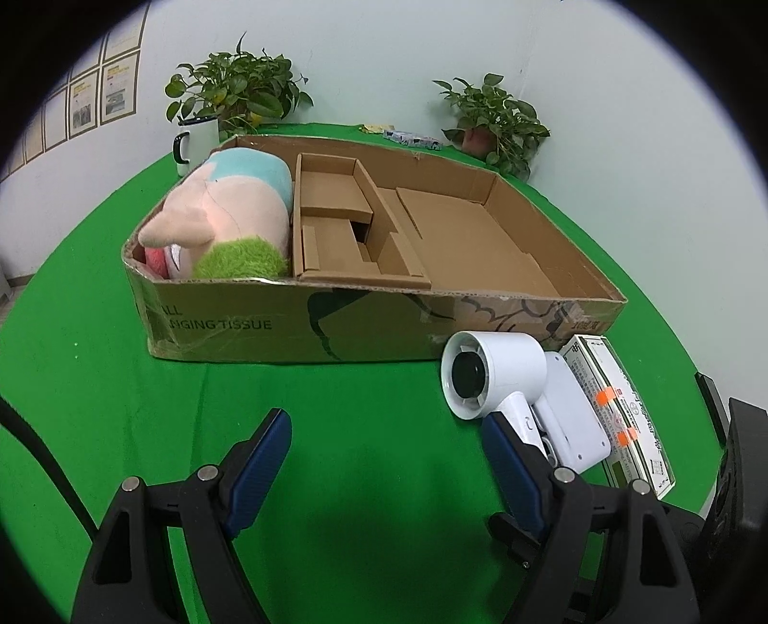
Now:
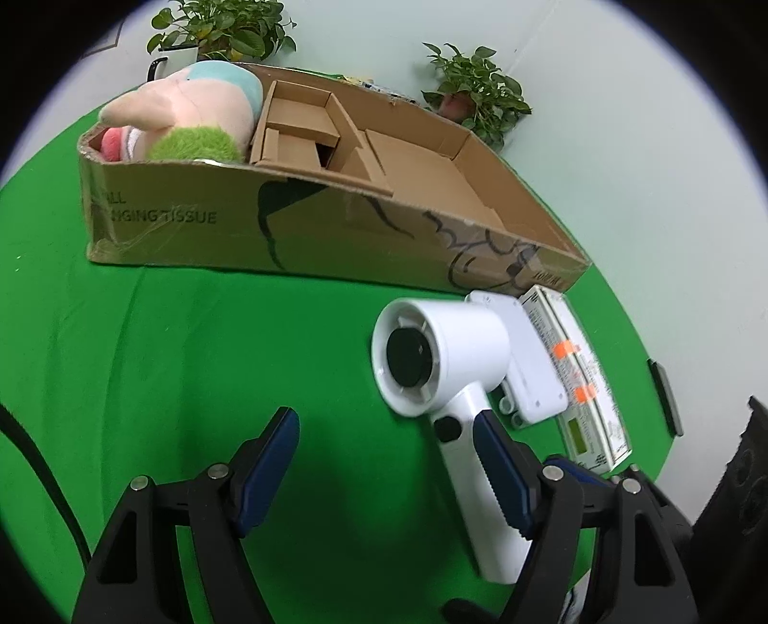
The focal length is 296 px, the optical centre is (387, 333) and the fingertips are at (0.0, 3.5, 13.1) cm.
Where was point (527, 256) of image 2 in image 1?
[564, 311]
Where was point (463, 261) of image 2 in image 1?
[504, 328]
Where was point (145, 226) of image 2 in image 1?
[204, 332]
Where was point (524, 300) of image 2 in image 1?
[566, 352]
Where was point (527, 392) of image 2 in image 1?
[569, 448]
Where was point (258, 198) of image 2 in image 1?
[308, 306]
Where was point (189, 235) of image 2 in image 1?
[247, 339]
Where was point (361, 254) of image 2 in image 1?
[409, 341]
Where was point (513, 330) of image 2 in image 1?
[555, 385]
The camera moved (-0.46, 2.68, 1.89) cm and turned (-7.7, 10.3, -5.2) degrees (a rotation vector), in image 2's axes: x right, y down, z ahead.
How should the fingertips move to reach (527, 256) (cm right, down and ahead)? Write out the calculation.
Same point in image 1: (564, 311)
Lens distortion: too large to triangulate
Depth by eye ≈ 21.6 cm
Right of the camera ≈ 11.4 cm
Down from the camera ≈ -6.3 cm
From the fingertips = (right, down, depth) - fingertips = (11.4, -6.3, 21.6) - (0.0, 3.5, 13.1) = (11.4, -9.8, 8.5) cm
Is that point where the fingertips would close? no
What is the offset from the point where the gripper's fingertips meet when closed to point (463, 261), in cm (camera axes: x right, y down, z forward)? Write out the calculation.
Same point in image 1: (504, 328)
Lens distortion: too large to triangulate
Depth by eye ≈ 20.6 cm
Right of the camera ≈ 5.5 cm
Down from the camera ≈ -5.3 cm
From the fingertips = (right, down, depth) - fingertips = (5.5, -5.3, 20.6) - (0.0, 3.5, 13.1) = (5.5, -8.8, 7.5) cm
Is that point where the fingertips would close? no
